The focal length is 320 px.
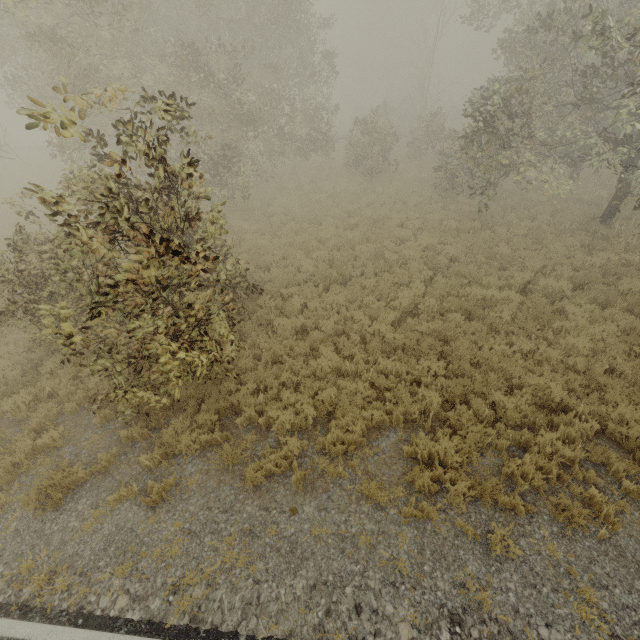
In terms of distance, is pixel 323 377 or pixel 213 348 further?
pixel 323 377

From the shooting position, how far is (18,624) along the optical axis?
4.34 m

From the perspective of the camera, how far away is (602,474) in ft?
19.0

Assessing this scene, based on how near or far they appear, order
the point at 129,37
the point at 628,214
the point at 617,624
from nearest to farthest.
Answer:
the point at 617,624
the point at 129,37
the point at 628,214

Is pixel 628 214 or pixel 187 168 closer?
pixel 187 168

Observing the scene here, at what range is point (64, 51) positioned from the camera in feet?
34.5

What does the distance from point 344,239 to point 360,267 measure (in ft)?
6.16

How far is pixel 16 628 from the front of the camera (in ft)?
14.1

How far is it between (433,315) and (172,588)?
841cm

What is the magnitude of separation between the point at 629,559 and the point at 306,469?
5.11 meters

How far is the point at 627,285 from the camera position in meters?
9.79

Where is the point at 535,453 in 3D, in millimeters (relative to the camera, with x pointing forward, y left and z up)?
(5914, -3983, -2467)

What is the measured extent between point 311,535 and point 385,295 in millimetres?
7067

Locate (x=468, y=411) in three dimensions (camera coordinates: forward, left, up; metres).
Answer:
(6.63, -3.08, -1.90)

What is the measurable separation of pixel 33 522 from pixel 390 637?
601 centimetres

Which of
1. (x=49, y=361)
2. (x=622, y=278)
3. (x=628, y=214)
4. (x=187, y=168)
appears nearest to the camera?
(x=187, y=168)

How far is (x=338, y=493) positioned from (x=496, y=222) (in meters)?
14.0

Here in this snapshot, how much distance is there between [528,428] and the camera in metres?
6.69

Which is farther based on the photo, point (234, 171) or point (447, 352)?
point (234, 171)

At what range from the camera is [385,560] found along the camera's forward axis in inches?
193

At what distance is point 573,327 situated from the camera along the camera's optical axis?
338 inches

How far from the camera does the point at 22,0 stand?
335 inches

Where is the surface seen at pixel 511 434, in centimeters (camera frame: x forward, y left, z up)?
(625, -374, -224)
